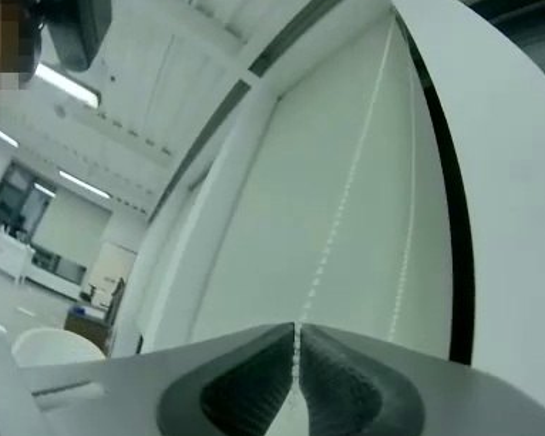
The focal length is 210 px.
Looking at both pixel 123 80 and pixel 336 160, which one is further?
pixel 123 80

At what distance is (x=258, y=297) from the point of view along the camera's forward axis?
0.455 metres

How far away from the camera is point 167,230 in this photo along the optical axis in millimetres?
2196

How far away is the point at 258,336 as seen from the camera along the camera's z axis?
0.294 ft

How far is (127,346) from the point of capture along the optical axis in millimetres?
1710

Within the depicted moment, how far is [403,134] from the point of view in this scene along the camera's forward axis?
0.319 metres

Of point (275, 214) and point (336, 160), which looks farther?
point (275, 214)

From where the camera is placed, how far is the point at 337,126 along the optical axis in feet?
1.643

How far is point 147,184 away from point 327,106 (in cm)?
359.9

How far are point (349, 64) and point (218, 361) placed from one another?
853 millimetres

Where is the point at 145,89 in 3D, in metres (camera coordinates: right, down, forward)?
(-1.118, -1.097, 1.603)

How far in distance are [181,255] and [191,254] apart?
34 millimetres

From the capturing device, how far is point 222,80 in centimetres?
120.4

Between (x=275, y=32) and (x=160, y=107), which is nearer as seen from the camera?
(x=275, y=32)

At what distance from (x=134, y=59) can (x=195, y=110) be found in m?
0.653

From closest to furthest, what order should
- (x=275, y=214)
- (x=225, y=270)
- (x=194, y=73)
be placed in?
(x=275, y=214), (x=225, y=270), (x=194, y=73)

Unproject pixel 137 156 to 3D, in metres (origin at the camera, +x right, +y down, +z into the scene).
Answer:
(-1.623, -0.731, 2.364)

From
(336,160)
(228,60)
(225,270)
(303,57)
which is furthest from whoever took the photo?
(228,60)

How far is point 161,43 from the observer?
3.936 feet

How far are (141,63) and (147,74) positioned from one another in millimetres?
106

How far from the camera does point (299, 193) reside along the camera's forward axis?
50.6 cm

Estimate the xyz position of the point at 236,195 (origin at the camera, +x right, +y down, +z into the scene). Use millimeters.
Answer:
(-143, -88, 861)

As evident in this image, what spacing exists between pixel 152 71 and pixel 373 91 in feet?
5.791
